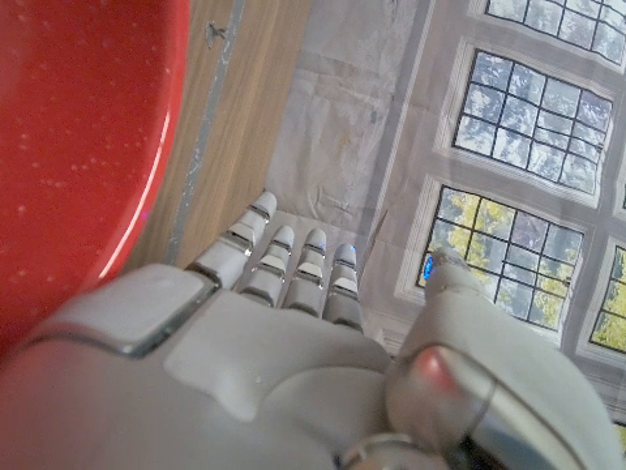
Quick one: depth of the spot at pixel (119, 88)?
9.0 cm

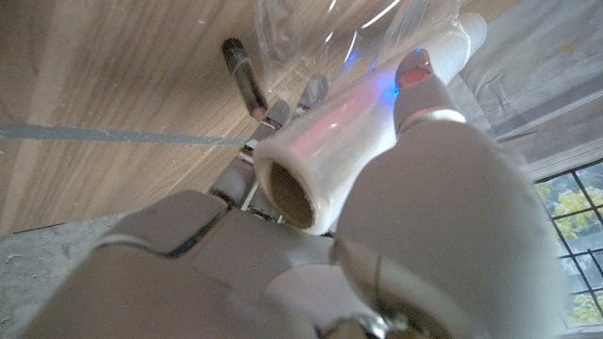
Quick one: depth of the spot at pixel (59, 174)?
21.4 cm

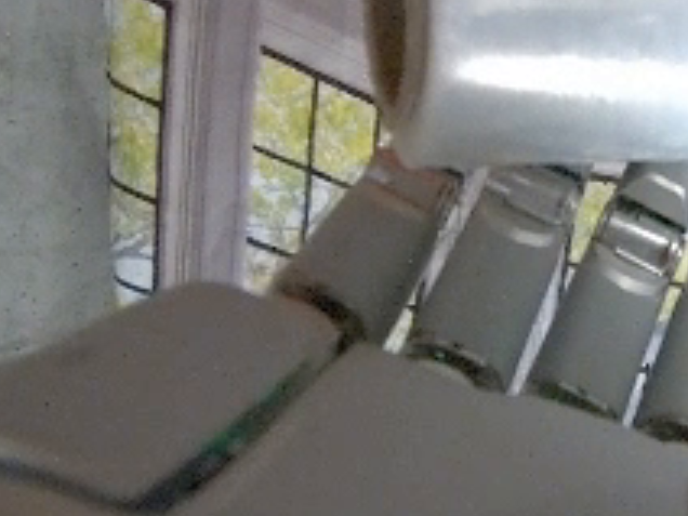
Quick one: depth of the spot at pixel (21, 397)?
7.5 cm

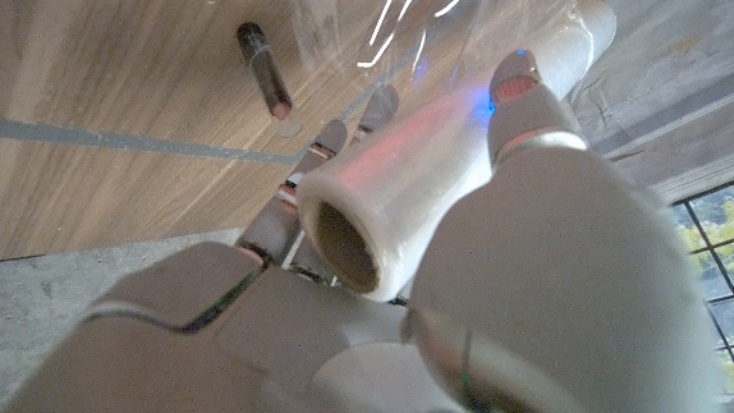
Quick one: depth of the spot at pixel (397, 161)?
9.3 cm

